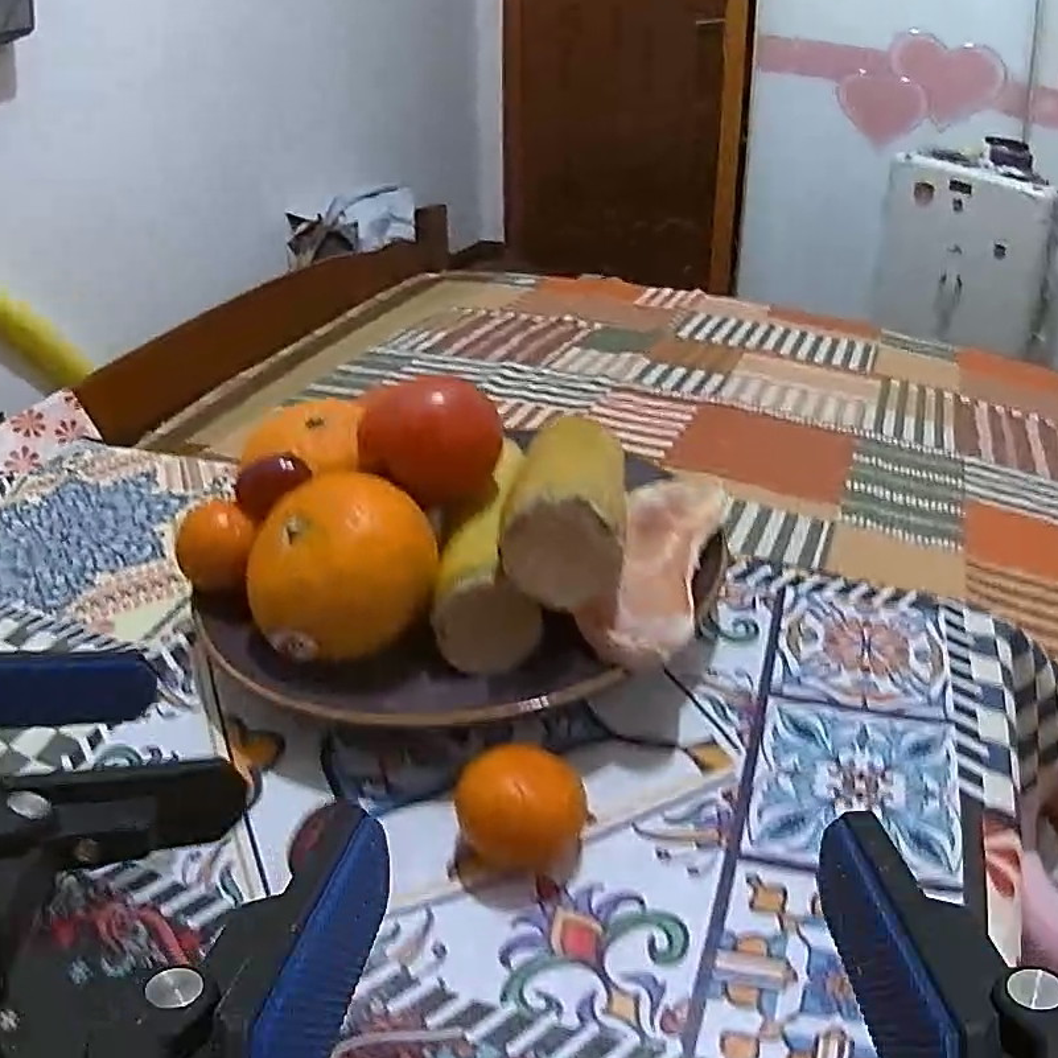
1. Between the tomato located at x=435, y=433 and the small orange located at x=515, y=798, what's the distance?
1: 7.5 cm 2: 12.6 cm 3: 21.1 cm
2: 12.6 cm
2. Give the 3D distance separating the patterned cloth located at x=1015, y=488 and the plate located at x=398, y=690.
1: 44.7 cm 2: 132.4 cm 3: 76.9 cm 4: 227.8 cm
3: 76.9 cm
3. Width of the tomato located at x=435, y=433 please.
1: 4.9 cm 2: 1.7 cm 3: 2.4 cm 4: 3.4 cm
1: 4.9 cm
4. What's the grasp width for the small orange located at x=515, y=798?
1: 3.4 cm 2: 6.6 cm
1: 3.4 cm
